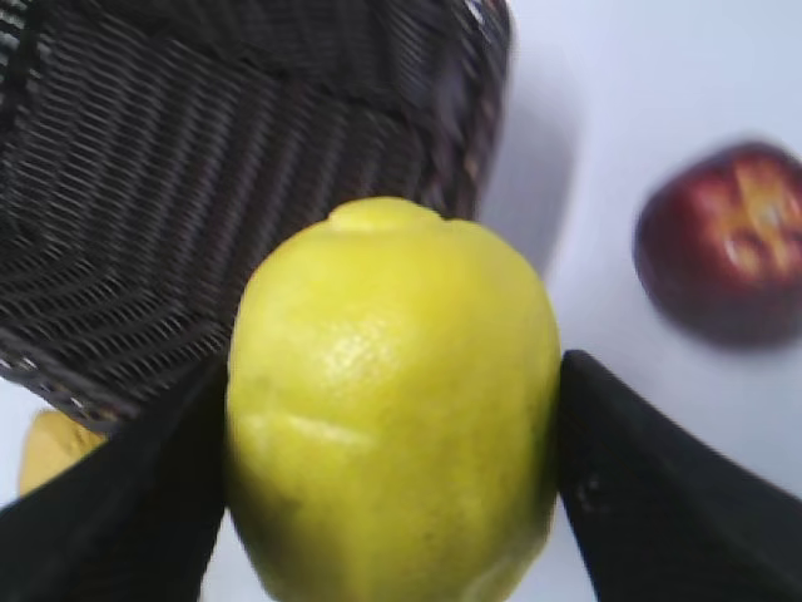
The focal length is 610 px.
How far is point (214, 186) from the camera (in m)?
0.309
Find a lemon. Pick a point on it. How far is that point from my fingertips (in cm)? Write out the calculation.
Where the fingertips would meet: pixel (397, 407), depth ≈ 12.1 cm
Lemon: pixel (395, 408), depth ≈ 8.6 cm
Ahead = object depth - fingertip depth = 8.6 - 12.1 = -3.5 cm
Right of the fingertips ≈ 0.0 cm
Down from the fingertips ≈ -0.7 cm
Distance = √(ahead² + right² + down²) = √((-3.5)² + 0.0² + (-0.7)²) = 3.6 cm
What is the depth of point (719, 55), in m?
0.262
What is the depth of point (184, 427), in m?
0.095
